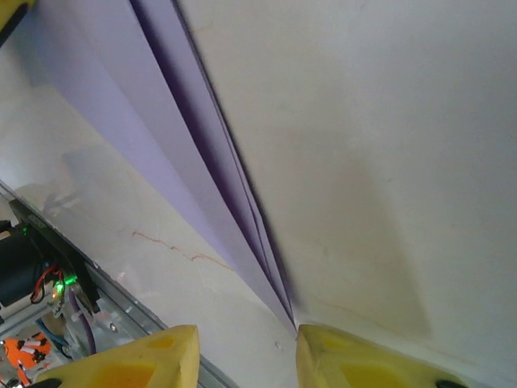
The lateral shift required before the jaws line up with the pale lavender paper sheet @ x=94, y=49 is 4.8 cm left.
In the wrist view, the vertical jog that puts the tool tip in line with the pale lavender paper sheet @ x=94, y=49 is 6.9 cm up.
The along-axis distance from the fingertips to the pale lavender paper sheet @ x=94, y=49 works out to 5.0 cm.
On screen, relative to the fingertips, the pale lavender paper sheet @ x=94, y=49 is higher.
